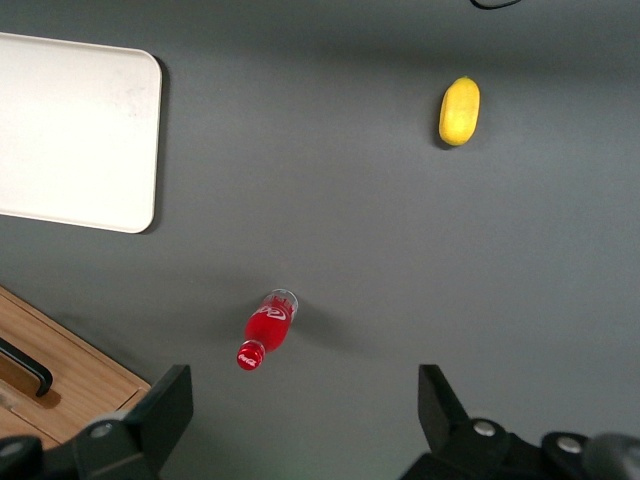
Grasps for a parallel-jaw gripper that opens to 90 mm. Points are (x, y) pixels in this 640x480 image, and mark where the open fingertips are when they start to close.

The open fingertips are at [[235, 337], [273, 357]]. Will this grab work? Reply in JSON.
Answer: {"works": true}

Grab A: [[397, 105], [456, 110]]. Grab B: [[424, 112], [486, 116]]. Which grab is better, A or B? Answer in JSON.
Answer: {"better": "B", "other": "finger_hits_object"}

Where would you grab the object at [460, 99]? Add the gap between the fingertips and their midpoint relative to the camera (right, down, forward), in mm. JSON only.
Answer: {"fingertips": [[432, 111], [479, 114]], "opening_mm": 65, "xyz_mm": [181, -176, 530]}

